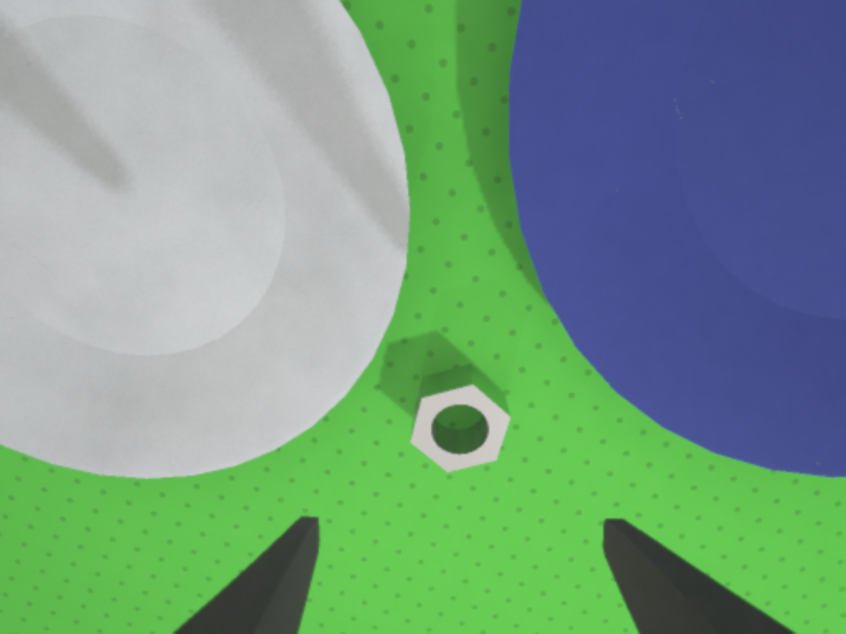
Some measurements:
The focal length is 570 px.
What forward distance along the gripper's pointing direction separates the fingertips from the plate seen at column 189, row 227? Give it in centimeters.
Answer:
Estimated 7 centimeters.
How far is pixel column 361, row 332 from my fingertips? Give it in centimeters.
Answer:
Something like 8 centimeters.
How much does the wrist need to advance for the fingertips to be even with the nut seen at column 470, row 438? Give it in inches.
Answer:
Something like 3 inches.
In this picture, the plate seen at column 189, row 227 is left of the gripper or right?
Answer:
My answer: left.
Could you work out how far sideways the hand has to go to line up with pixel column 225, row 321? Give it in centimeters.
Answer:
That's 8 centimeters left.
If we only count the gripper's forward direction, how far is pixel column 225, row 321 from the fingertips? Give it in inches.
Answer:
3 inches more.
